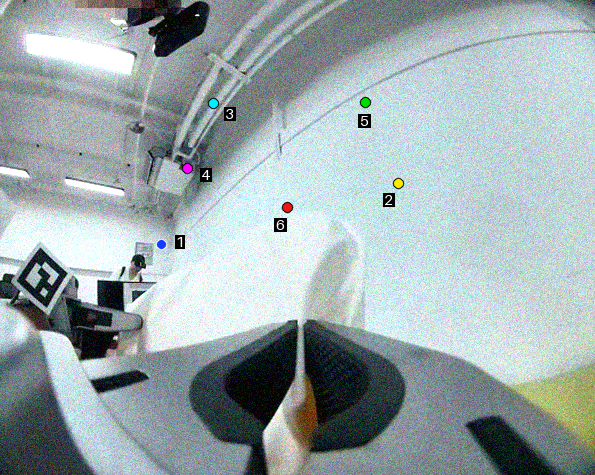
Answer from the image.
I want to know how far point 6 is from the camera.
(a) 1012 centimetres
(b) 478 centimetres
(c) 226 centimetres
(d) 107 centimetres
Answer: d
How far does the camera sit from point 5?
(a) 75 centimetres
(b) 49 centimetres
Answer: a
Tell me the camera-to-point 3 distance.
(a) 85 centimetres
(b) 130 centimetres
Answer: b
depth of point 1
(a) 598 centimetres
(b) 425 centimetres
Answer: b
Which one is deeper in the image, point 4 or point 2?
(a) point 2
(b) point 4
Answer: b
